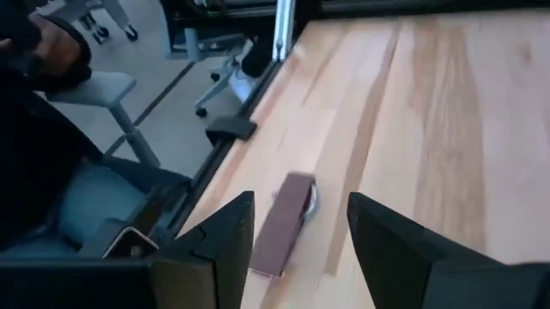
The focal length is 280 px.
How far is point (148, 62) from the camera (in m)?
2.137
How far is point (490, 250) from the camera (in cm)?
18.5
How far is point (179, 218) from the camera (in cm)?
25.6
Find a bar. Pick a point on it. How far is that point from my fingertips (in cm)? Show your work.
Where the fingertips would meet: pixel (302, 204), depth ≈ 10.9 cm
Bar: pixel (288, 225), depth ≈ 20.7 cm
Forward = object depth − fingertip depth = 20.7 − 10.9 = 9.8 cm
Right of the fingertips ≈ -0.1 cm
Down from the fingertips ≈ 3.2 cm
Total distance = √(forward² + right² + down²) = √(9.8² + (-0.1)² + 3.2²) = 10.3 cm
